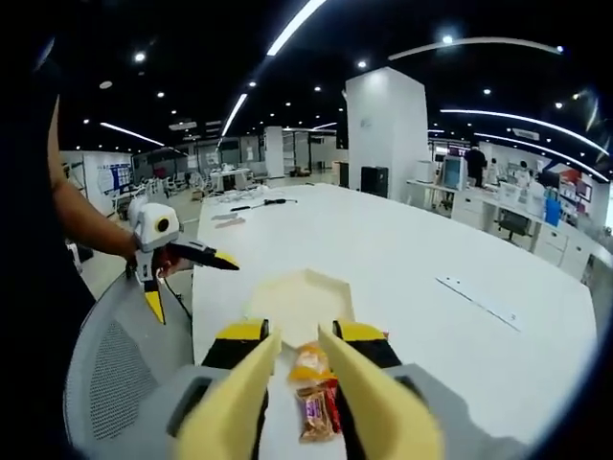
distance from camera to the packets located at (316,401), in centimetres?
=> Looks like 19.2 centimetres.
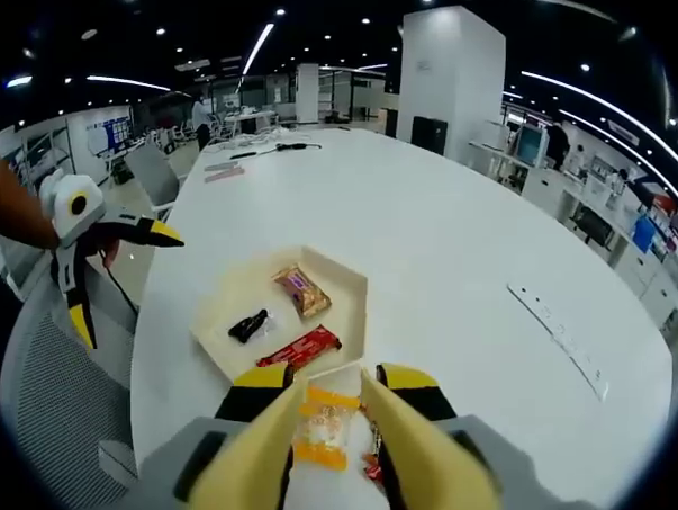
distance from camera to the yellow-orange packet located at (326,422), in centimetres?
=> Looks like 16.9 centimetres.
